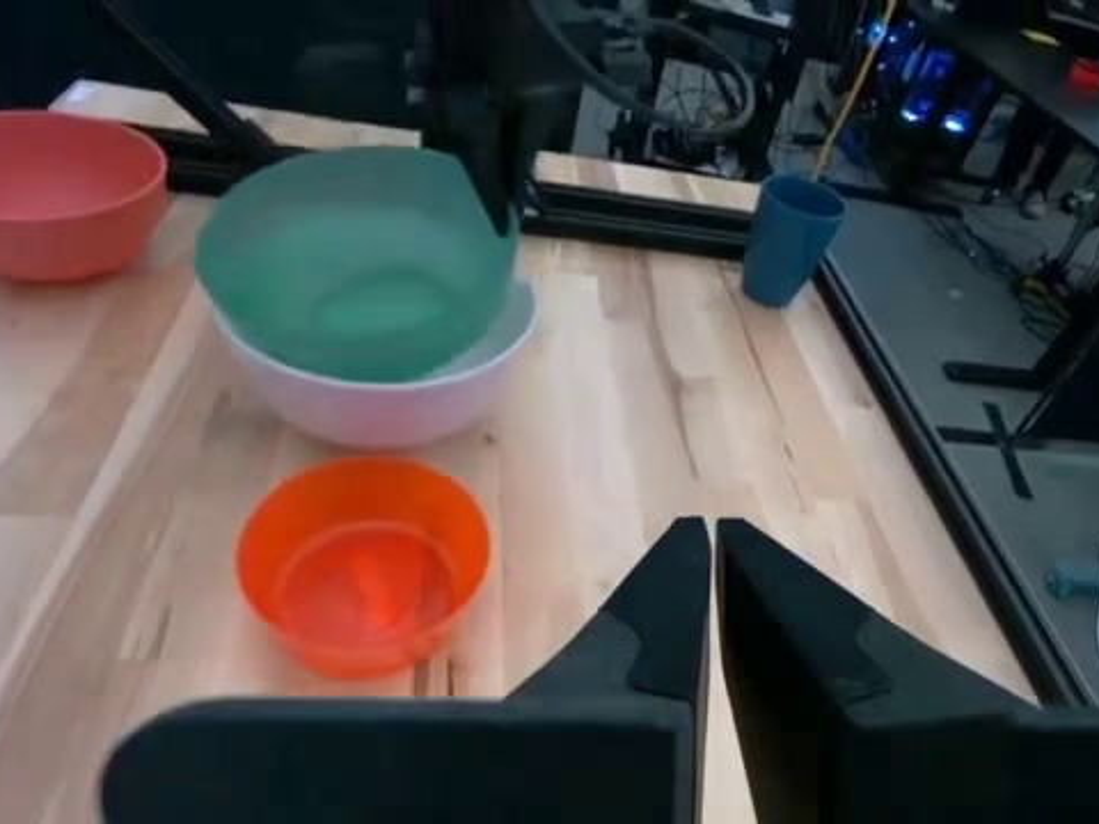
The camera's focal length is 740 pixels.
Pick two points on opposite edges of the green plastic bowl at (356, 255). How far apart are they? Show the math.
Real size ≈ 16.8 cm
Edge pixels: (198, 255), (511, 271)
Size in the image = √((511 − 198)² + (271 − 255)²) = 313 px
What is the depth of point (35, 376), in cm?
44.7
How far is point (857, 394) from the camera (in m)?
0.63
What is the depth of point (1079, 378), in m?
2.17
